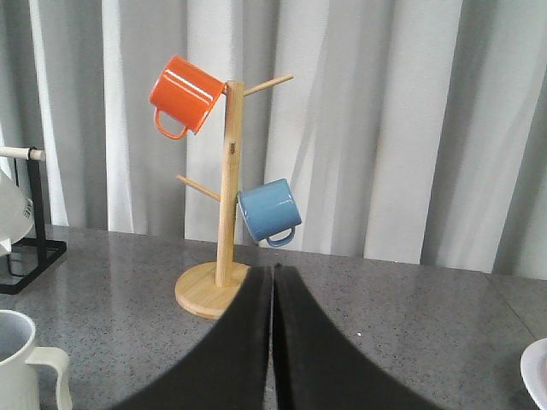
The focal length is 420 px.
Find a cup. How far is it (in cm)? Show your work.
Pixel: (268, 208)
Edges: (246, 223), (297, 206)
Apparent span = sqrt((297 - 246)^2 + (223 - 206)^2) = 54 px
Real span ≈ 6.9 cm
Depth = focal length * real span / apparent span = 420 * 6.9 / 54 = 53.7 cm
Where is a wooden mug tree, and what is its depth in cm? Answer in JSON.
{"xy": [208, 286], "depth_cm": 58.6}
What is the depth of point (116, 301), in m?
0.55
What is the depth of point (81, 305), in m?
0.54
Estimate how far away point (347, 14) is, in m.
0.59
